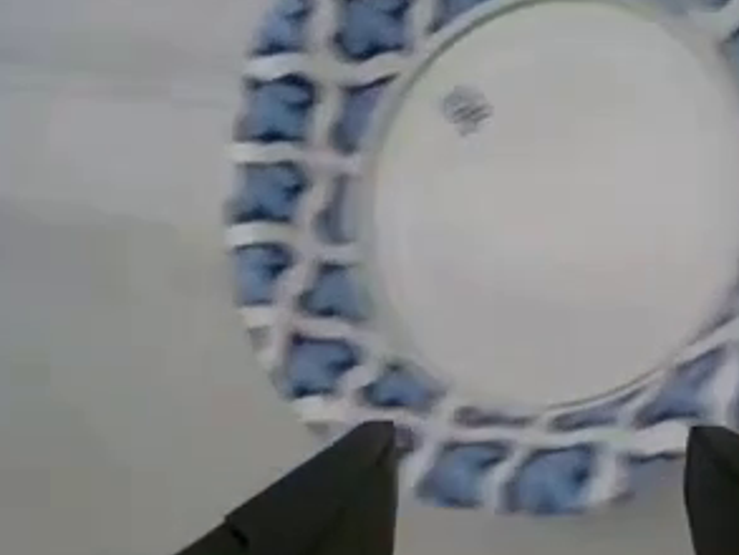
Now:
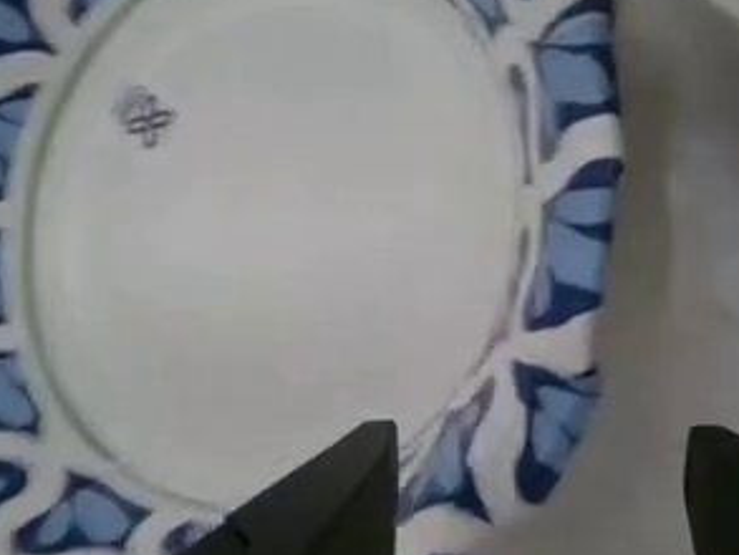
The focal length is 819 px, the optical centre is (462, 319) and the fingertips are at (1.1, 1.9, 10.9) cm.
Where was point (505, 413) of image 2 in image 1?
[733, 372]
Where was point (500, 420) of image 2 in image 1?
[729, 376]
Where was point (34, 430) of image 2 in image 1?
[368, 323]
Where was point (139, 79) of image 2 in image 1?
[467, 82]
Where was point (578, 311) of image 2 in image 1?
out of view
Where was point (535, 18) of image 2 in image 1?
out of view
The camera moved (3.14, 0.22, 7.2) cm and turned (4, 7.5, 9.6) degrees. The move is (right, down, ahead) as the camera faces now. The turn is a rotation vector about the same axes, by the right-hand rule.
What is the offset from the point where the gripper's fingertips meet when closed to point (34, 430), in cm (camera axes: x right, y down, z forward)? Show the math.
Match in image 1: (368, 323)
Lens distortion: small
Corrected for the turn = (368, 323) rotated by (-4, -7.5, -9.6) degrees = (264, 406)
Parallax in x = 264 - 34 = 230 px
Pixels from centre = 264 - 462 = -198 px
Depth = (focal length * move right - pixels from centre * move ahead) / parallax = (819 * 3.14 - (-198) * 7.2) / 230 = (2571.66 - (-1425.6)) / 230 = 3997.26 / 230 = 17.4 cm
Right of the camera = (x - centre x) * depth / focal length = (34 - 462) * 17.4 / 819 = -9.1 cm
Down from the camera = (y - centre y) * depth / focal length = (430 - 319) * 17.4 / 819 = 2.4 cm
From the fingertips = (right, down, depth) - fingertips = (-9.1, 2.4, 17.4) - (1.1, 1.9, 10.9) = (-10.2, 0.5, 6.5) cm
Would closing now pinch that exact spot? no
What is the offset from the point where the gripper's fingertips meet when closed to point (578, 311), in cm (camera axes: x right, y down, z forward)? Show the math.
Match in image 1: out of view, so can't triangulate
Estimated depth: about 11.5 cm
Right of the camera = (x - centre x) * depth / focal length = (578 - 462) * 11.5 / 819 = 1.6 cm
Down from the camera = (y - centre y) * depth / focal length = (311 - 319) * 11.5 / 819 = -0.1 cm
From the fingertips = (right, down, depth) - fingertips = (1.6, -0.1, 11.5) - (1.1, 1.9, 10.9) = (0.5, -2.0, 0.6) cm
Would closing now pinch that exact spot? maybe
